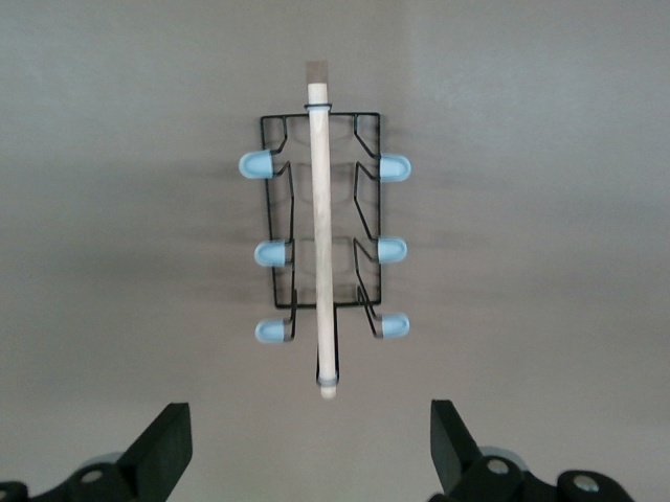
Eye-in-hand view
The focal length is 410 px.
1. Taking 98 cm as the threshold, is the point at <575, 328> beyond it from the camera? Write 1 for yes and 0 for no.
0
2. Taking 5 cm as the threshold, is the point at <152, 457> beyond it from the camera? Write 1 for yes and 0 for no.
1
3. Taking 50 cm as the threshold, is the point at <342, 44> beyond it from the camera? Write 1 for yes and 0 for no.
0
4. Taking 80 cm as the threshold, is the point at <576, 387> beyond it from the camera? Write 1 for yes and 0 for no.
0
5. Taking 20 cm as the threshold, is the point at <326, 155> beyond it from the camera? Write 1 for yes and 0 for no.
1
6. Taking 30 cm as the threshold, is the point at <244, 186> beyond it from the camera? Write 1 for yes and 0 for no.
1
